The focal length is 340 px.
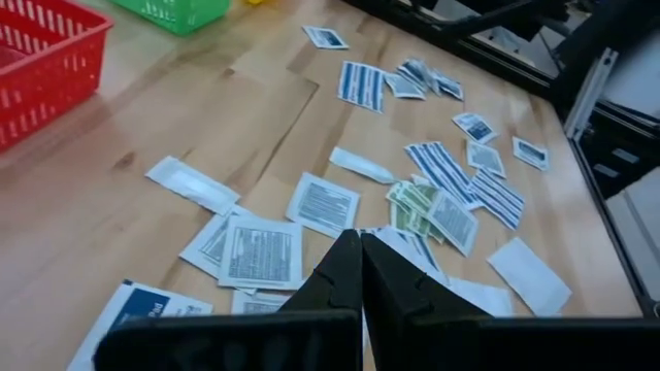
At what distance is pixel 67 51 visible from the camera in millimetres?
201

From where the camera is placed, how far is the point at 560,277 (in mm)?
295

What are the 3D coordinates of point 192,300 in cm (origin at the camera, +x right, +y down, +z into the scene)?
(-7.7, 6.1, 18.2)

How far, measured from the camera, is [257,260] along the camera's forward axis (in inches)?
8.21

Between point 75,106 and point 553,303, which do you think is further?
point 553,303

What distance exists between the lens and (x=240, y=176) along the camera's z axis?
0.818ft

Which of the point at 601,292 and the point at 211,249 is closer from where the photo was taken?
the point at 211,249

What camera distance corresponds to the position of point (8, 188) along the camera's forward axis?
188 millimetres

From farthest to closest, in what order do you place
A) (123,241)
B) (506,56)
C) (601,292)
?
(506,56) > (601,292) > (123,241)

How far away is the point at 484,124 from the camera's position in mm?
437

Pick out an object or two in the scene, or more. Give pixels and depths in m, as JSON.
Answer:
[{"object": "scatter", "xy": [262, 250], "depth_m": 0.214}]

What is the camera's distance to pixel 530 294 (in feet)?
0.884

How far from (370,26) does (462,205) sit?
0.353 meters

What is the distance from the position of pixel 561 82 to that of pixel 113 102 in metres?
0.647

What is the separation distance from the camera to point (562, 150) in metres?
0.471

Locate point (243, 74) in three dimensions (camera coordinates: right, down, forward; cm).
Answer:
(-8.9, -11.4, 33.4)

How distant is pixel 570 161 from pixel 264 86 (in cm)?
42.2

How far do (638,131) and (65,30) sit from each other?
0.807 meters
